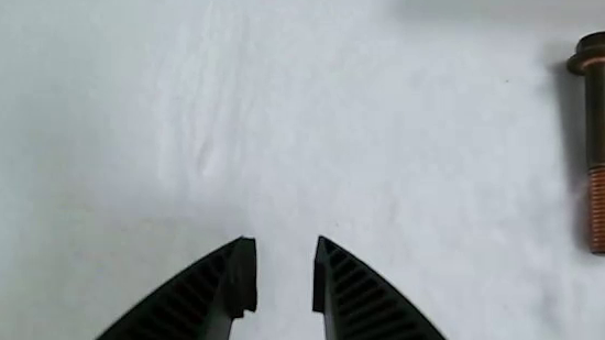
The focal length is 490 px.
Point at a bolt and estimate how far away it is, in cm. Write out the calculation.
Pixel: (603, 54)
Opposite edges: (599, 33), (599, 254)
Size in the image = 254 - 33 = 221 px
Real size ~ 7.7 cm
Distance = focal length * real size / size in the image = 490 * 7.7 / 221 = 17.1 cm
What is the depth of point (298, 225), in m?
0.18
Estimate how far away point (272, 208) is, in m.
0.19
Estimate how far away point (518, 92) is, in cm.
19.0
